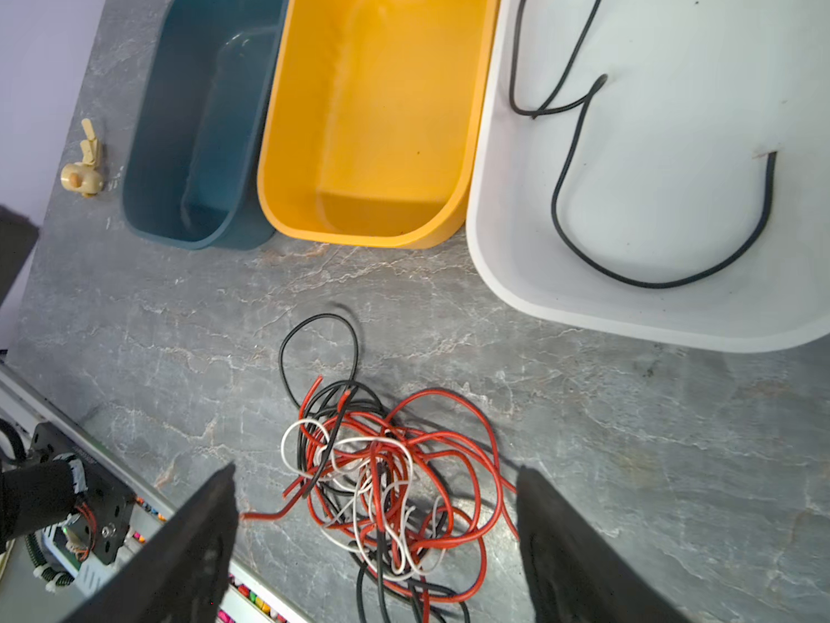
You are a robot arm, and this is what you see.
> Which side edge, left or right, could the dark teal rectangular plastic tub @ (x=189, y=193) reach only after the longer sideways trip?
right
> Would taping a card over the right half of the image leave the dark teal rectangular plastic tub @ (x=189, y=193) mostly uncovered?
yes
